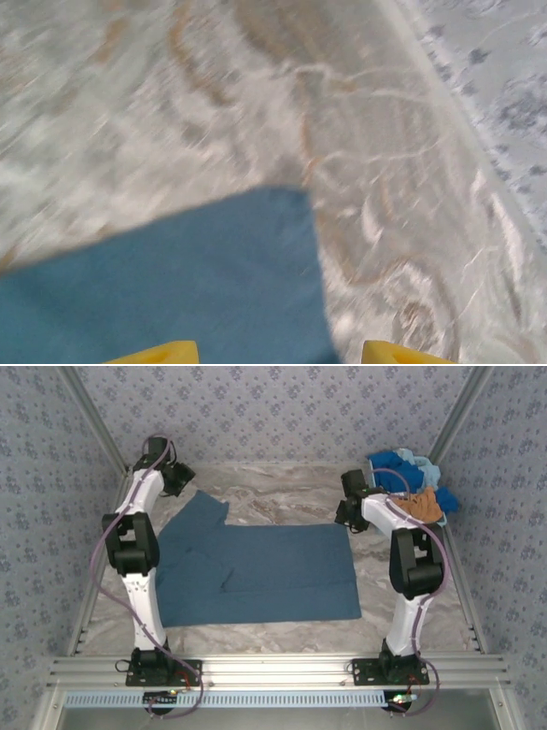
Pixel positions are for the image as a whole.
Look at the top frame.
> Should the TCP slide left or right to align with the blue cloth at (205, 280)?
Left
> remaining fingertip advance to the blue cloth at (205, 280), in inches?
Approximately 3.6in
